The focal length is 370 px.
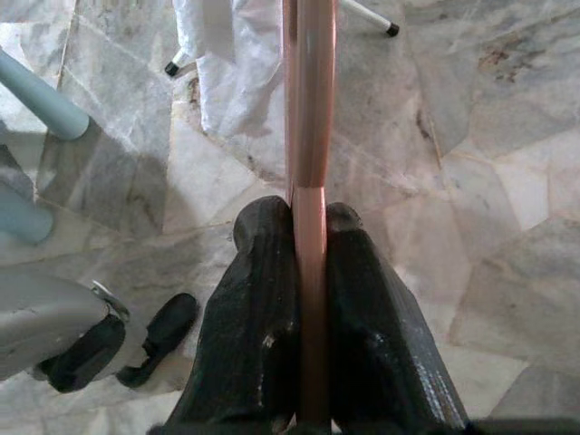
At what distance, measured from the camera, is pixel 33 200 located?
0.847 m

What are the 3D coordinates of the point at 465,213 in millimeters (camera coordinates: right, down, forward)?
(379, 0, 801)

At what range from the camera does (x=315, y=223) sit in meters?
0.071

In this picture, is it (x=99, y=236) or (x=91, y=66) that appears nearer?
(x=99, y=236)

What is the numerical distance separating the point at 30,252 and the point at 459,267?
914mm

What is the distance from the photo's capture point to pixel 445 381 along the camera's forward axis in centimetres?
6.1

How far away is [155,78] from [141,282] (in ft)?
1.734

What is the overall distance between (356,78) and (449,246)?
1.534 feet

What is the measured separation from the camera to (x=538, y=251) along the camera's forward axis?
2.529 feet

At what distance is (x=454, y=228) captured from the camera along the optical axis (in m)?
0.789

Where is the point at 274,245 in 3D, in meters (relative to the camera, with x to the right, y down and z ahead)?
(-0.003, 0.006, 0.071)

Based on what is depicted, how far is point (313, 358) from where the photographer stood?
0.065 m

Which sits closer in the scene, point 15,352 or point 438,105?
point 15,352

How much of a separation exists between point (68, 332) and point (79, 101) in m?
0.798

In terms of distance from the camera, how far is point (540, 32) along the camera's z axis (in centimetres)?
97.1

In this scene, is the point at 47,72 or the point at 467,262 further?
the point at 47,72

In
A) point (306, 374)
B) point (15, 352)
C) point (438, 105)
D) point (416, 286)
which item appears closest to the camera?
point (306, 374)

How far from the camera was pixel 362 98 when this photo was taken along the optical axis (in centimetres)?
90.5

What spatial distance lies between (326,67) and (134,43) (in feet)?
3.662

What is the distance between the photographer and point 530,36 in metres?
0.966

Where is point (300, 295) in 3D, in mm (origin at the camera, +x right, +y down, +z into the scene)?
(2, 15, 66)

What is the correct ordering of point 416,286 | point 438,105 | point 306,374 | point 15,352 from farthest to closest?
point 438,105 > point 416,286 > point 15,352 > point 306,374

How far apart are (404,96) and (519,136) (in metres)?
0.282
